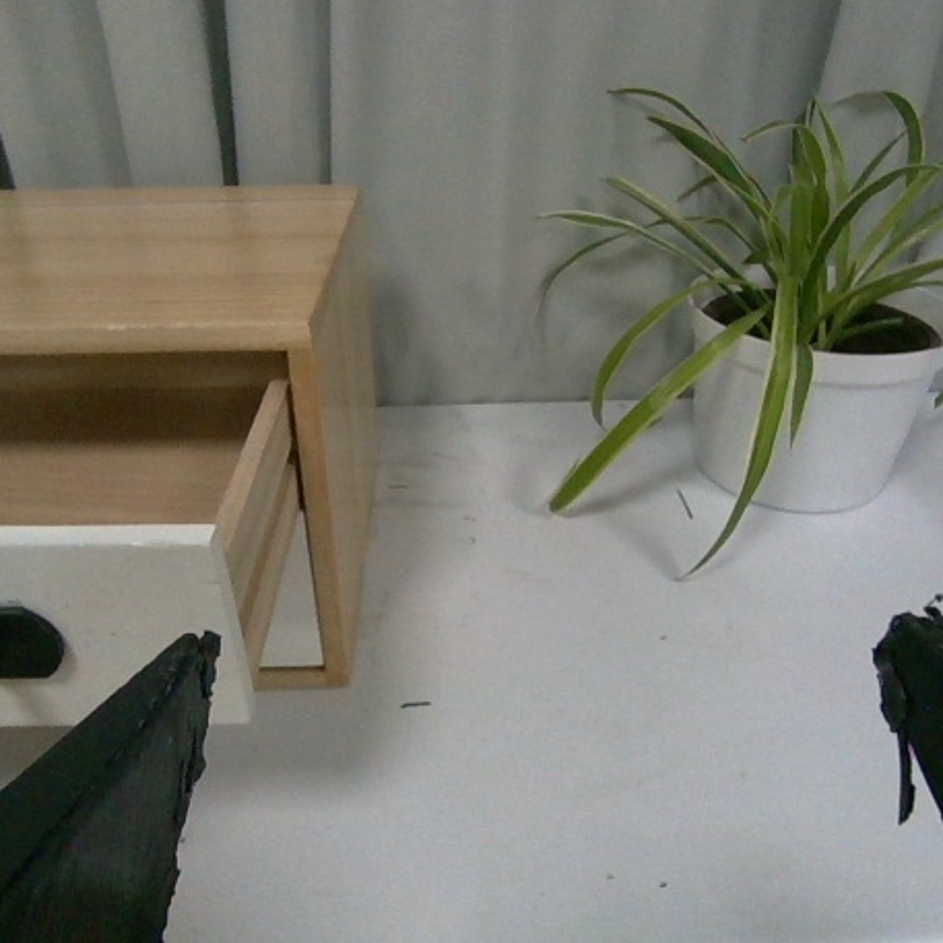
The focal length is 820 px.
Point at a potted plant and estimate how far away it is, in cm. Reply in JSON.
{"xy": [855, 308], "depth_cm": 55.7}
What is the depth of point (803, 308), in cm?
55.5
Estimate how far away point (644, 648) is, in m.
0.465
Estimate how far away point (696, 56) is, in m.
0.560
